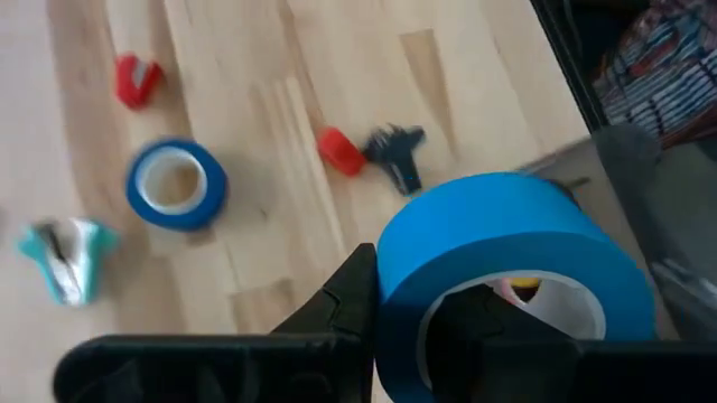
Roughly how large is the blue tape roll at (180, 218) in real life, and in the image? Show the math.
True span ~ 6.3 cm
Edges: (130, 170), (224, 198)
Span in the image = sqrt((224 - 130)**2 + (198 - 170)**2) = 98 px
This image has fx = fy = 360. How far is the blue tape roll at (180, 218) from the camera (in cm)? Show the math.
Depth = focal length * true span / span in the image = 360 * 6.3 / 98 = 23.1 cm
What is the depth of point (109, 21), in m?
0.288
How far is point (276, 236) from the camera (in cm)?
26.6
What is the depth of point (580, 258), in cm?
7.1
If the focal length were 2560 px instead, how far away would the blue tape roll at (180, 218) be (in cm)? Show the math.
Depth = focal length * true span / span in the image = 2560 * 6.3 / 98 = 164.6 cm
